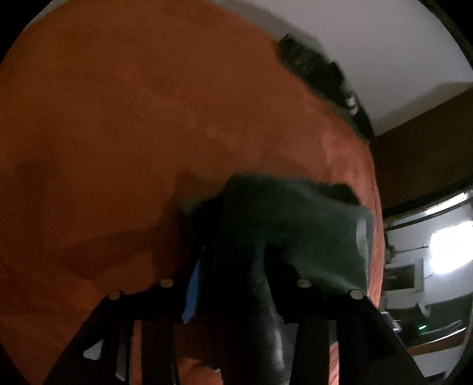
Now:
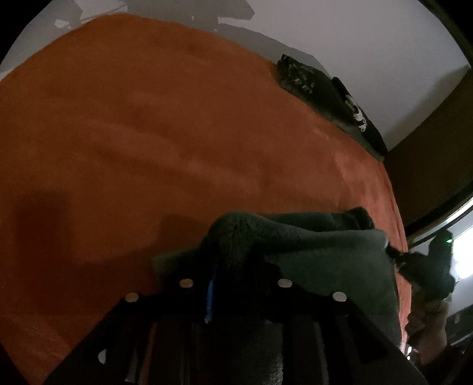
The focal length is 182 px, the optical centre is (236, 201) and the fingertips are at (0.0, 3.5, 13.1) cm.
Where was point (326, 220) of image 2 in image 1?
[314, 186]
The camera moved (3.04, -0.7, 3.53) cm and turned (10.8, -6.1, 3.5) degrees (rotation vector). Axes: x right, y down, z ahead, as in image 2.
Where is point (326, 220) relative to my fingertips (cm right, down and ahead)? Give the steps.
In image 1: (314, 186)
Lens distortion: too large to triangulate
Estimated depth ≈ 20.9 cm
Right of the camera ≈ 11.4 cm
Down from the camera ≈ 2.4 cm
From the fingertips = (right, down, depth) - fingertips = (11.4, 2.4, 20.9) - (0.0, 3.5, 13.1) = (11.4, -1.1, 7.8) cm
Between the fingers? no
